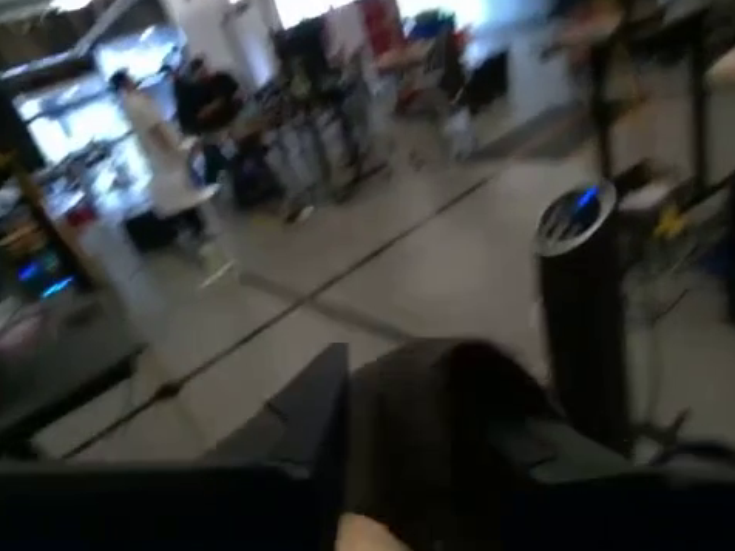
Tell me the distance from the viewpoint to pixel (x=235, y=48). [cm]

Around 496.0 cm

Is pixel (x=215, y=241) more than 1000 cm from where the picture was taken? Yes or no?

No

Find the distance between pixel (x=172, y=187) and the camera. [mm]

Around 3420 mm

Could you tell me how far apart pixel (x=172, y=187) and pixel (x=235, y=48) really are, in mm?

Around 2279 mm

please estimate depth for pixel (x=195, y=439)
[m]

Around 2.176 m

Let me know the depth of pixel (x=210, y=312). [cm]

Around 329.3 cm

